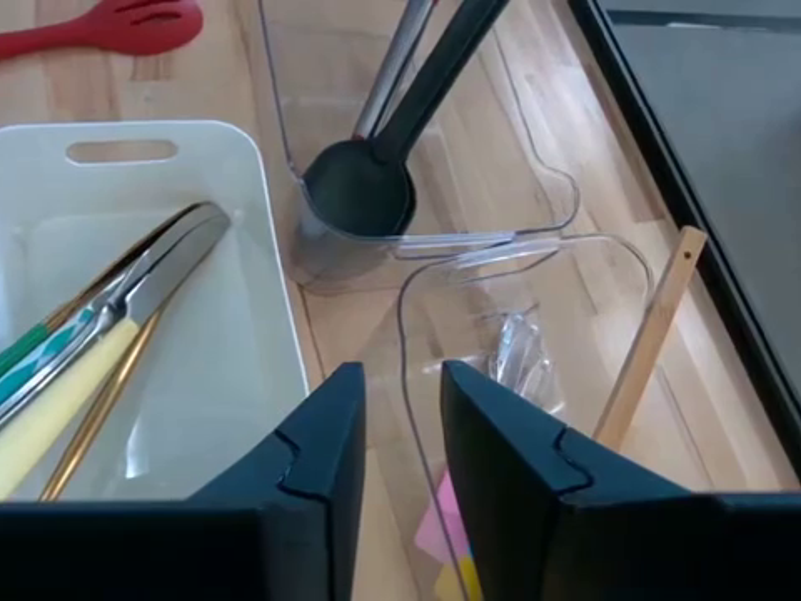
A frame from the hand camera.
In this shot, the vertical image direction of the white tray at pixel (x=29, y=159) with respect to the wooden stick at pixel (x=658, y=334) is up.
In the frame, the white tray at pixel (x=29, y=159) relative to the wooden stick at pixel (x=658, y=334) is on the left.
